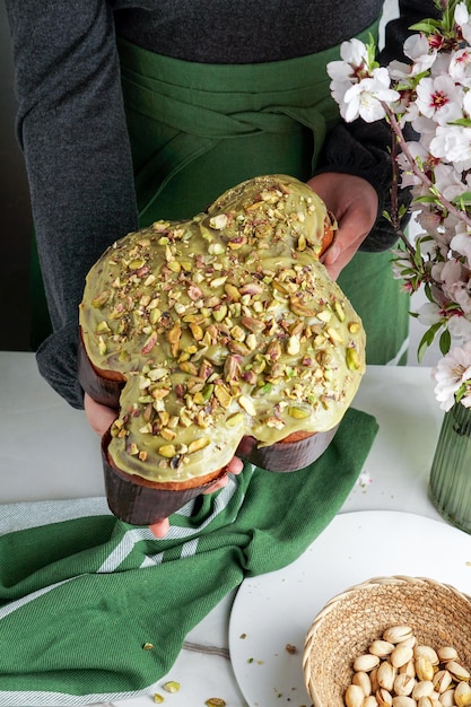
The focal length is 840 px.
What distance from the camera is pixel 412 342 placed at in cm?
192

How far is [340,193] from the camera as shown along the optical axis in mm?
896

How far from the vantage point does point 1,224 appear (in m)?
1.49

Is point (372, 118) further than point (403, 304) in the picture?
No

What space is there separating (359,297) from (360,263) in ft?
0.19

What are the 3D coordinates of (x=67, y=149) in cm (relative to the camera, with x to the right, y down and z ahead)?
(-17, -21, 85)

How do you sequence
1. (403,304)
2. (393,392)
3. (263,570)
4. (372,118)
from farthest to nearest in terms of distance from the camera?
(403,304), (393,392), (263,570), (372,118)

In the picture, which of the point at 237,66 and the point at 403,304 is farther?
the point at 403,304

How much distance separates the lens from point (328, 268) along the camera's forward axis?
0.75 metres

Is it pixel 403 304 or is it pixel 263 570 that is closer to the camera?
pixel 263 570

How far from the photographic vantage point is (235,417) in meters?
0.60

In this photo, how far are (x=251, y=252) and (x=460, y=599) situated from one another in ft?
1.31

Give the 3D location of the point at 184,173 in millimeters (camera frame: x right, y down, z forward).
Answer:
(-64, -227, 1063)

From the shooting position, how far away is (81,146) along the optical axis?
85cm

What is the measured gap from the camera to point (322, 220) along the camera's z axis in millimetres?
709

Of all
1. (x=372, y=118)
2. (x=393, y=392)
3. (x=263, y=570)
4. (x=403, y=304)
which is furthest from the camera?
(x=403, y=304)

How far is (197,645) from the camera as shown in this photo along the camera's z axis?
830mm

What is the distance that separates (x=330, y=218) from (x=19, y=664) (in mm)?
501

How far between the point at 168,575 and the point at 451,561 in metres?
0.30

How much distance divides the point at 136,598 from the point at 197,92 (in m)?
0.57

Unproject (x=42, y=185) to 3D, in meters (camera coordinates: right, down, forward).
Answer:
(-0.20, -0.17, 0.85)

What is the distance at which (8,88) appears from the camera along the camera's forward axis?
1.36 meters

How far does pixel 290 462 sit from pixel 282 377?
76 mm
